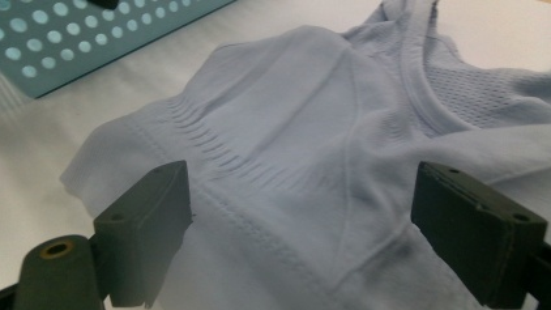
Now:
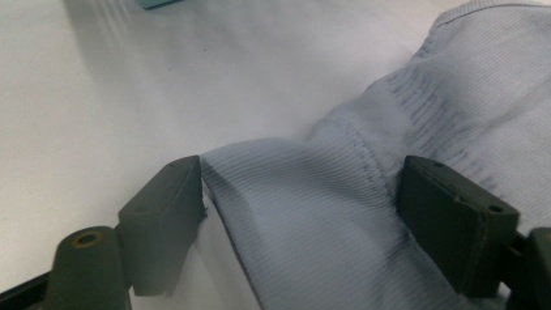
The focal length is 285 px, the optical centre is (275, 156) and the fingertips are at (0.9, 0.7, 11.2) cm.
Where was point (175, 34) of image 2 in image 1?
[57, 110]
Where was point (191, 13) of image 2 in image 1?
[69, 93]
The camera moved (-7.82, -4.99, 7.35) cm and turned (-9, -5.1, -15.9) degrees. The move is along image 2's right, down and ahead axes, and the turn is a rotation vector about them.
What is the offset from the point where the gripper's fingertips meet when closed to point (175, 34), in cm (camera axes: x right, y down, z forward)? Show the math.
Same point in image 1: (57, 110)
Lens distortion: small
Without the rotation = (57, 110) rotated by (9, 5.1, 15.9) degrees = (111, 12)
Disparity in x = 111 - 175 = -64 px
Pixels from centre = 111 - 275 = -164 px
Depth = (focal length · move right - pixels from centre · move ahead) / disparity = (285 · (-7.82) - (-164) · 7.35) / (-64) = (-2228.7 - (-1205.4)) / (-64) = -1023.3 / (-64) = 16.0 cm
Right of the camera = (x - centre x) · depth / focal length = (175 - 275) · 16.0 / 285 = -5.6 cm
Down from the camera = (y - centre y) · depth / focal length = (34 - 156) · 16.0 / 285 = -6.8 cm
From the fingertips = (right, down, depth) - fingertips = (-5.6, -6.8, 16.0) - (0.9, 0.7, 11.2) = (-6.5, -7.5, 4.8) cm
Between the fingers? no
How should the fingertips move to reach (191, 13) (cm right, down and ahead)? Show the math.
Same point in image 1: (69, 93)
Lens distortion: small
Without the rotation = (69, 93) rotated by (9, 5.1, 15.9) degrees = (125, -3)
Disparity in x = 125 - 191 = -66 px
Pixels from centre = 125 - 275 = -150 px
Depth = (focal length · move right - pixels from centre · move ahead) / disparity = (285 · (-7.82) - (-150) · 7.35) / (-66) = (-2228.7 - (-1102.5)) / (-66) = -1126.2 / (-66) = 17.1 cm
Right of the camera = (x - centre x) · depth / focal length = (191 - 275) · 17.1 / 285 = -5.0 cm
Down from the camera = (y - centre y) · depth / focal length = (13 - 156) · 17.1 / 285 = -8.6 cm
From the fingertips = (right, down, depth) - fingertips = (-5.0, -8.6, 17.1) - (0.9, 0.7, 11.2) = (-5.9, -9.3, 5.9) cm
Between the fingers? no
